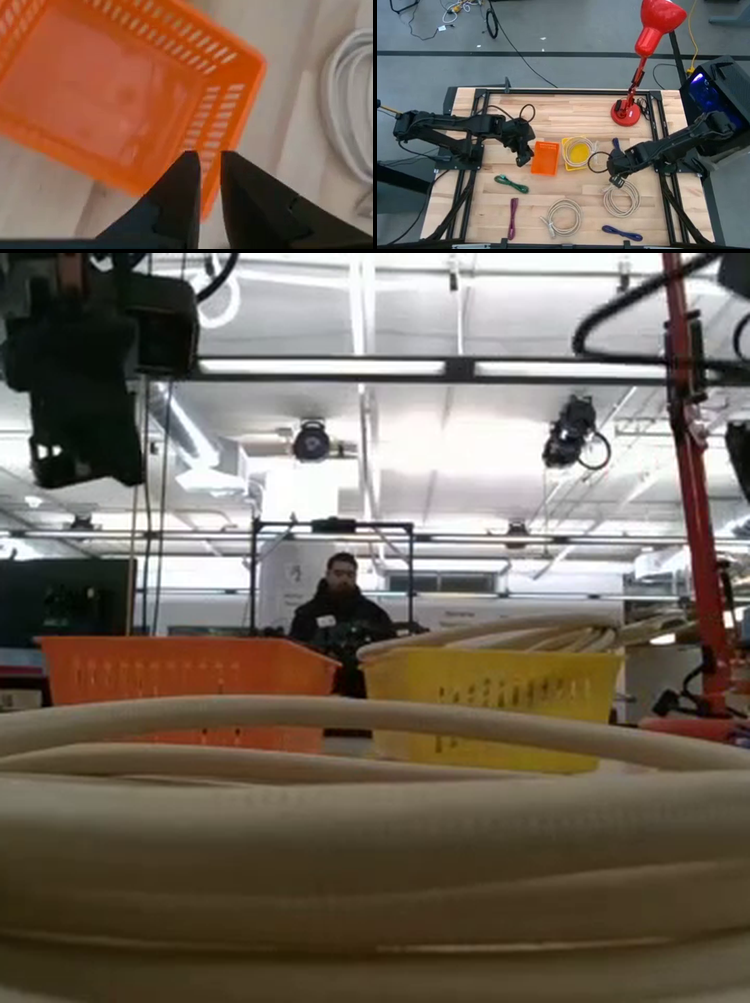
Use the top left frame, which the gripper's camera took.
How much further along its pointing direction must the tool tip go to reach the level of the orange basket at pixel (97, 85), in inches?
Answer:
5.4 in
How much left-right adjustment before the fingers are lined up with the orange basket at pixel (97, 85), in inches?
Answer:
2.6 in to the left
